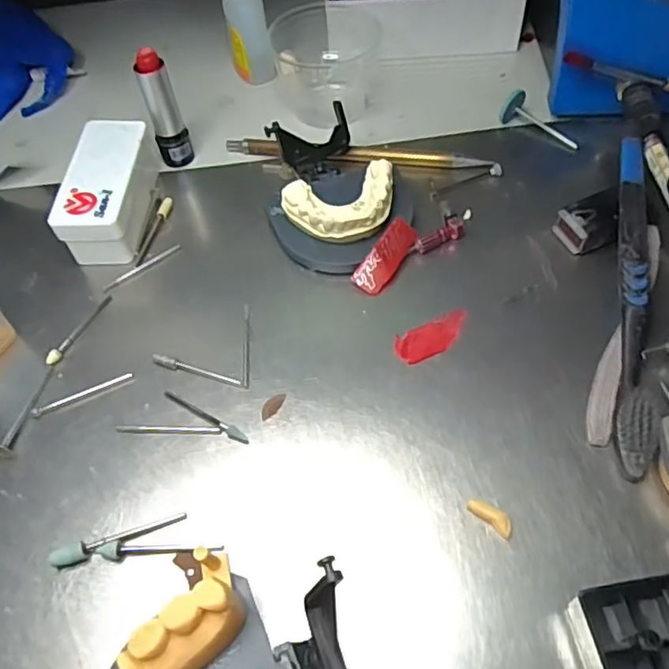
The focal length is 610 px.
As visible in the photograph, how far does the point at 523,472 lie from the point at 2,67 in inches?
16.07

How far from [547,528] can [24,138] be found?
0.38 metres

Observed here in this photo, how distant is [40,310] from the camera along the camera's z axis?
29.5 cm

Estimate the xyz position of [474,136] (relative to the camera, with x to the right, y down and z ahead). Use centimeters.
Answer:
(8.2, -11.6, 35.4)

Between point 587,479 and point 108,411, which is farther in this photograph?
point 108,411

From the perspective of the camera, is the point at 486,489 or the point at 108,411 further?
the point at 108,411

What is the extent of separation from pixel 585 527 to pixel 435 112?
0.26 m

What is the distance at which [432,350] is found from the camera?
264 millimetres

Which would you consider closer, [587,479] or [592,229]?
[587,479]

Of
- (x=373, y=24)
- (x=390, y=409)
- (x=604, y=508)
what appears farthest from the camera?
(x=373, y=24)

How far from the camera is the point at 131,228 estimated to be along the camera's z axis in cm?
30.4

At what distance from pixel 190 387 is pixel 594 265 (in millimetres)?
194

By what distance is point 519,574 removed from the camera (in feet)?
0.68

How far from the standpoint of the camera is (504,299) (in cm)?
27.9

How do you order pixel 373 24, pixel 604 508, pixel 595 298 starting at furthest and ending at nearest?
pixel 373 24 → pixel 595 298 → pixel 604 508

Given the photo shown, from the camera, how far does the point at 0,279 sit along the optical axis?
1.004 ft

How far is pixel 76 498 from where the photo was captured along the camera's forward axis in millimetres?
236

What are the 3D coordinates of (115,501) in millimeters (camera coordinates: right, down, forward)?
(-85, 65, 235)

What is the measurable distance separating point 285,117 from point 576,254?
0.632 feet

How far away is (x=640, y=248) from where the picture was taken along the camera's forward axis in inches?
10.45

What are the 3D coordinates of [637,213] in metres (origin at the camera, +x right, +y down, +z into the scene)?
(0.138, -0.055, 0.276)

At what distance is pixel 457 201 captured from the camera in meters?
0.32

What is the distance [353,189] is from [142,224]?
113 millimetres
